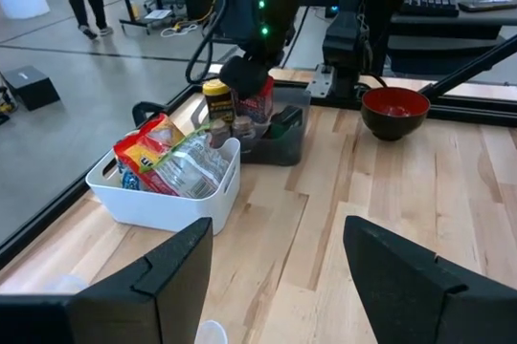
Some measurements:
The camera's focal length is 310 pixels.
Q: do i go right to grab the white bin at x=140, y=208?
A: No
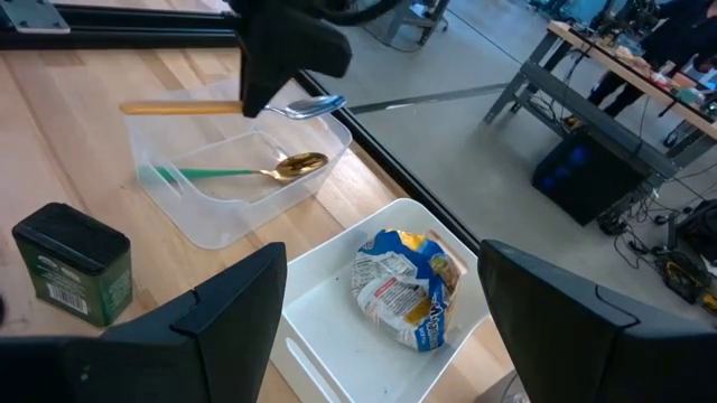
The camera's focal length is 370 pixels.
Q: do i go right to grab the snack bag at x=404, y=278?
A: Yes
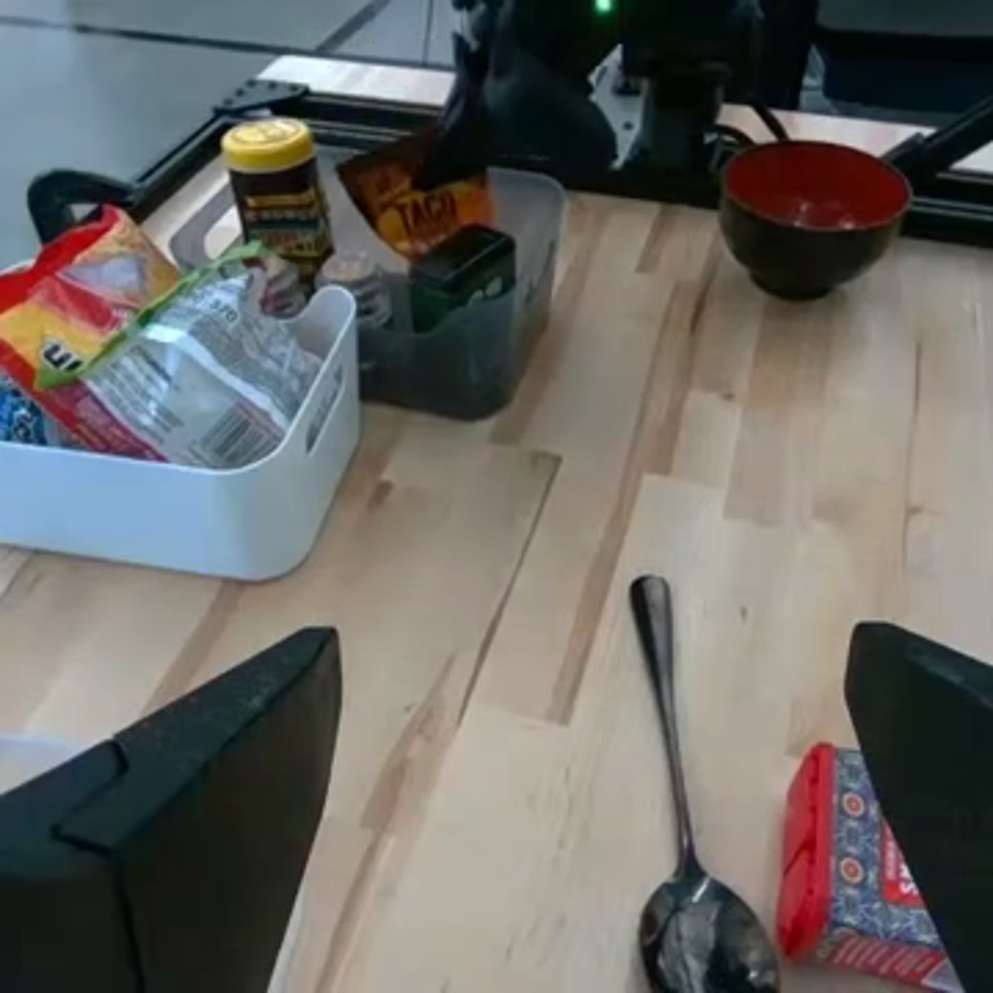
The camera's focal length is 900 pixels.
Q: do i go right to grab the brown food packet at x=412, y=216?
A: No
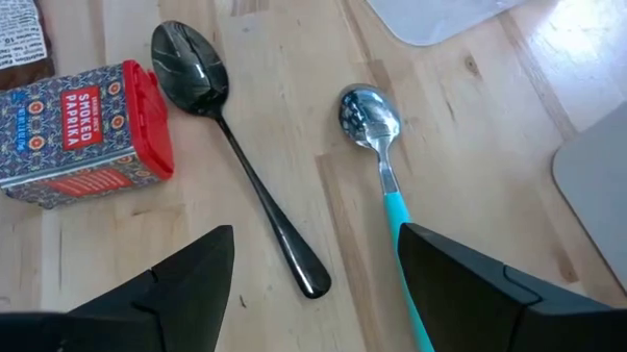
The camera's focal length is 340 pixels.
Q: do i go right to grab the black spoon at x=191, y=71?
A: No
